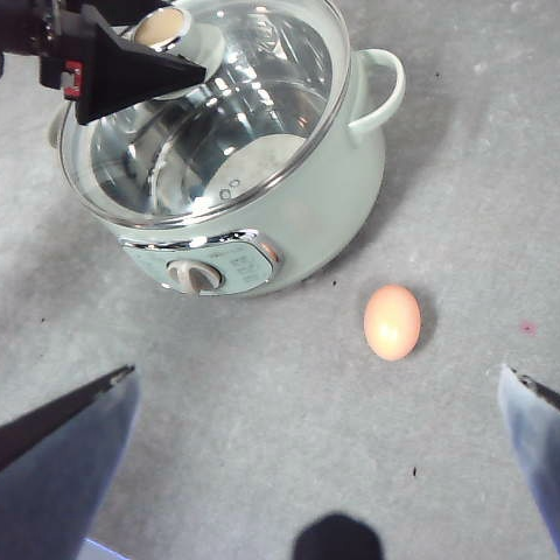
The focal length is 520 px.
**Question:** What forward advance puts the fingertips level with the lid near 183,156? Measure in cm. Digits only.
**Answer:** 39.9

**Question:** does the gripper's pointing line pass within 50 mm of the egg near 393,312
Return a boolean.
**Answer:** False

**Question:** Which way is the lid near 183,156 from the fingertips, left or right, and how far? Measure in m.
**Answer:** left: 0.141

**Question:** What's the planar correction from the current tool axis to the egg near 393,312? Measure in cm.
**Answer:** right: 4.7 and down: 9.1

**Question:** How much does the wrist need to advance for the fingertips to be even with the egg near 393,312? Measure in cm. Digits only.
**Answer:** 23.6

